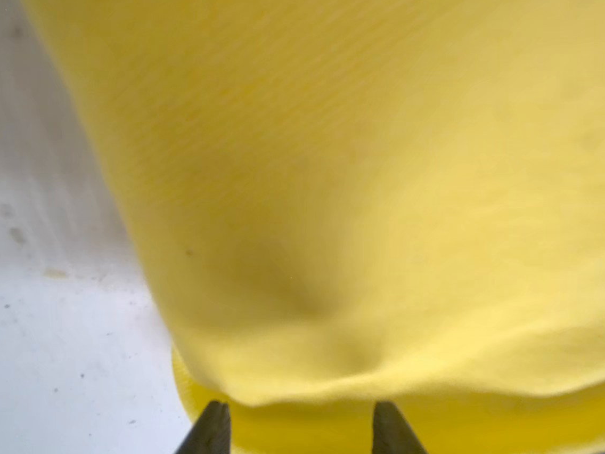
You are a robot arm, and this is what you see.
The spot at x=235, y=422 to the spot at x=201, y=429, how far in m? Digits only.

0.038

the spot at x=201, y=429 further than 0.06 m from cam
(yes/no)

Yes.

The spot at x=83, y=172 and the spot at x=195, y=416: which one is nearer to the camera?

spot at x=83, y=172

